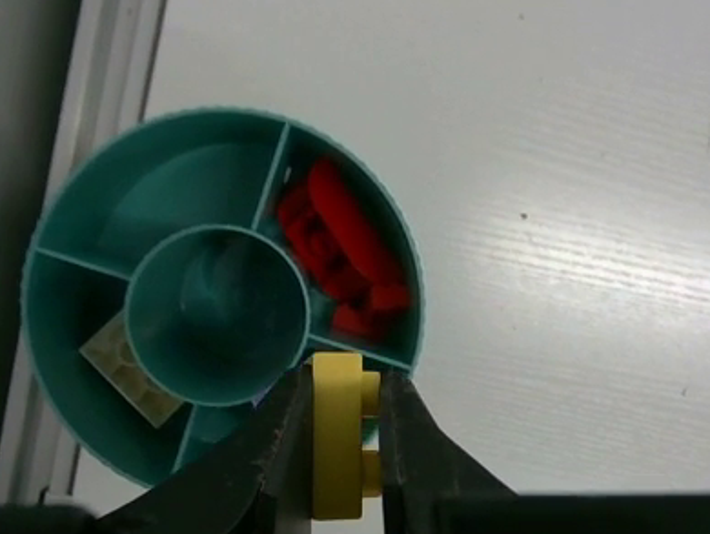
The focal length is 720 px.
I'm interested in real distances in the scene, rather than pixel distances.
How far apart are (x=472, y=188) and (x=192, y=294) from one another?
0.484 feet

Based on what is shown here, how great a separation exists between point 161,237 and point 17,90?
178 millimetres

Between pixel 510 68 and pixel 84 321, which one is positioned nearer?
pixel 84 321

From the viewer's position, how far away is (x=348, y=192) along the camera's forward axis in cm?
29.8

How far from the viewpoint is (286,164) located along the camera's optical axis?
0.300m

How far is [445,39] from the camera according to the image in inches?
14.18

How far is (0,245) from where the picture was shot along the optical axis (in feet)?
1.488

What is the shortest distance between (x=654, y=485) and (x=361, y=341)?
19.3 centimetres

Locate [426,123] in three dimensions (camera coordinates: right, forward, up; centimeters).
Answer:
(3.6, 36.0, 7.2)

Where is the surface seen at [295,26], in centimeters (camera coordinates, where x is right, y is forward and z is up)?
(-2.9, 35.6, 11.8)

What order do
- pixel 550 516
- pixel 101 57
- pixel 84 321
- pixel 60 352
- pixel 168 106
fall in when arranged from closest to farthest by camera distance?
pixel 550 516 < pixel 60 352 < pixel 84 321 < pixel 168 106 < pixel 101 57

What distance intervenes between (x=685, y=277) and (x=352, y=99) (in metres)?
0.196

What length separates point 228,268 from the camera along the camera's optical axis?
332mm

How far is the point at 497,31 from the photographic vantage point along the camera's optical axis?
14.23 inches

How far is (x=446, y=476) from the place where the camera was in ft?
0.286

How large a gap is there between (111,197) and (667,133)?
0.274 meters

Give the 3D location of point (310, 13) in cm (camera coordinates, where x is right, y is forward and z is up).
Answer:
(-2.2, 35.7, 12.4)

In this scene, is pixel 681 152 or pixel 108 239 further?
pixel 681 152

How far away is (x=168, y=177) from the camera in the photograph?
0.327 m

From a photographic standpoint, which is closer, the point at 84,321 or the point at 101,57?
the point at 84,321

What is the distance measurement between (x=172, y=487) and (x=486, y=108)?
30.8 centimetres

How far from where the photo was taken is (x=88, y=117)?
39.1cm

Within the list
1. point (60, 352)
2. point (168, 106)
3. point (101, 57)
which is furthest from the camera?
point (101, 57)
